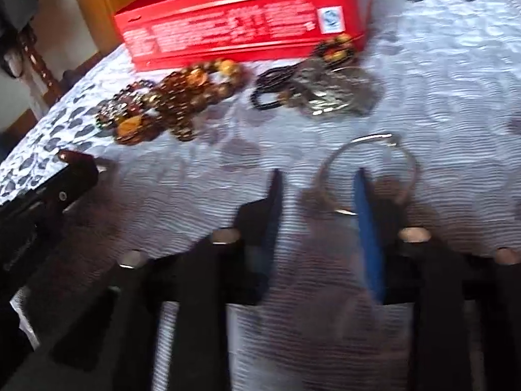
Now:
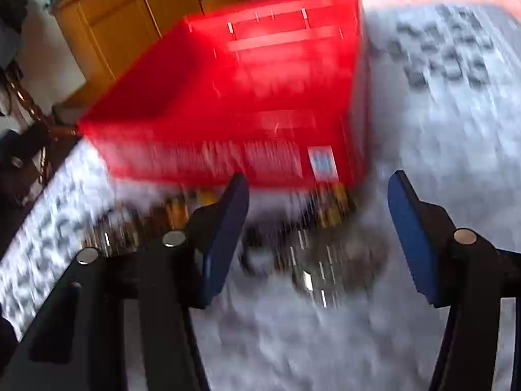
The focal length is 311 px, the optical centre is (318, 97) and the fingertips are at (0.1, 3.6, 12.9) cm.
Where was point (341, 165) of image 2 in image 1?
[347, 20]
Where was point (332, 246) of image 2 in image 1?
[337, 75]
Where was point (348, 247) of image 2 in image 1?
[351, 77]
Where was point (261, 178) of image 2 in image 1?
[275, 39]
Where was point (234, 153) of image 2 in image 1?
[256, 14]
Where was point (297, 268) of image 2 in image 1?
[304, 100]
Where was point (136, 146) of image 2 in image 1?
[166, 25]
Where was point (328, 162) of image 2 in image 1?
[336, 19]
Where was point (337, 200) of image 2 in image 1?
[342, 44]
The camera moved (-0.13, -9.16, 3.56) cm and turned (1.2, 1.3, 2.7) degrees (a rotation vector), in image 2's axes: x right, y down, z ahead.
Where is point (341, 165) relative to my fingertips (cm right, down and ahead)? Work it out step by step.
Match in image 1: (347, 20)
Lens distortion: small
Without the rotation = (347, 20) rotated by (-1.2, -1.3, -2.7) degrees = (336, 26)
Disparity in y = 26 − 165 = -139 px
Pixels from centre = 26 − 97 = -71 px
Depth = (focal length × move down − pixels from centre × move ahead) / disparity = (311 × (-9.16) − (-71) × 3.56) / (-139) = (-2848.76 − (-252.76)) / (-139) = -2596 / (-139) = 18.7 cm
Right of the camera = (x − centre x) × depth / focal length = (341 − 318) × 18.7 / 311 = 1.4 cm
Down from the camera = (y − centre y) × depth / focal length = (165 − 97) × 18.7 / 311 = 4.1 cm
From the fingertips = (right, down, depth) − fingertips = (1.4, 4.1, 18.7) − (0.1, 3.6, 12.9) = (1.3, 0.5, 5.8) cm
Between the fingers? no
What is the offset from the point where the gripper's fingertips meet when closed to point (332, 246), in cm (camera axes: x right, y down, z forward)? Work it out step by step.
Match in image 1: (337, 75)
Lens distortion: too large to triangulate
Depth ≈ 15.4 cm
Right of the camera ≈ 0.7 cm
Down from the camera ≈ 8.0 cm
From the fingertips = (right, down, depth) − fingertips = (0.7, 8.0, 15.4) − (0.1, 3.6, 12.9) = (0.6, 4.4, 2.5) cm
Between the fingers? no
